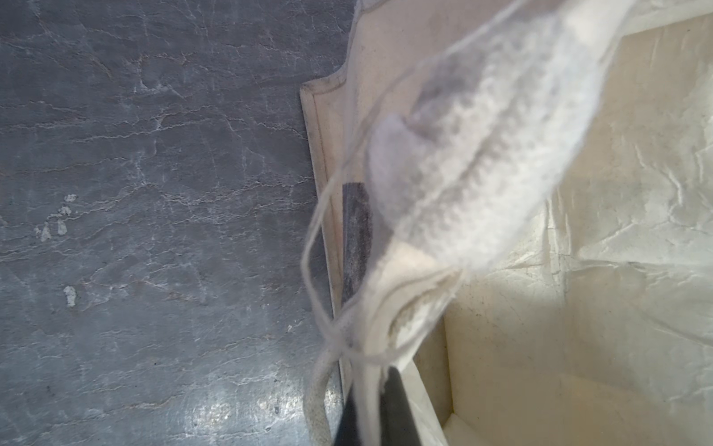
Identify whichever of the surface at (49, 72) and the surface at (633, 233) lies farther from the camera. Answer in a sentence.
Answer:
It would be the surface at (49, 72).
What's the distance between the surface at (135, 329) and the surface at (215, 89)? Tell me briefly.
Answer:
Around 7.7 inches, point to point.
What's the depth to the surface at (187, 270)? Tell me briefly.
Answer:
10.0 inches or so.
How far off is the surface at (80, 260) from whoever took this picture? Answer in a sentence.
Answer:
I'd estimate 9.3 inches.
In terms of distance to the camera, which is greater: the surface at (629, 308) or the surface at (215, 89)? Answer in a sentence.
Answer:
The surface at (215, 89), it's more distant.
